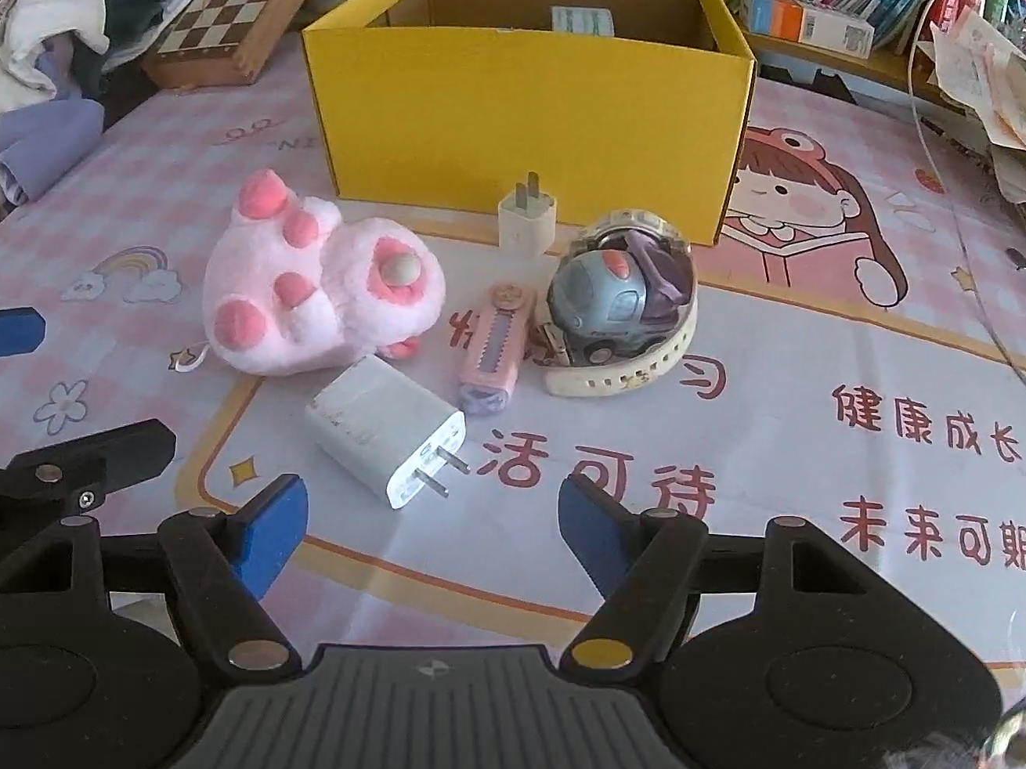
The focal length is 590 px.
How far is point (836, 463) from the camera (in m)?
0.211
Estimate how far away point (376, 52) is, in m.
0.280
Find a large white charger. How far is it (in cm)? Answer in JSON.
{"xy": [387, 432], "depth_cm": 21.8}
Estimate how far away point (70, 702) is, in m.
0.042
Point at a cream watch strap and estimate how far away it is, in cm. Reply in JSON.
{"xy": [621, 374], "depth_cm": 23.5}
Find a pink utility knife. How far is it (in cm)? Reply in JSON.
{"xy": [496, 350], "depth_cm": 25.6}
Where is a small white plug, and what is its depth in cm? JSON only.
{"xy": [528, 217], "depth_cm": 30.0}
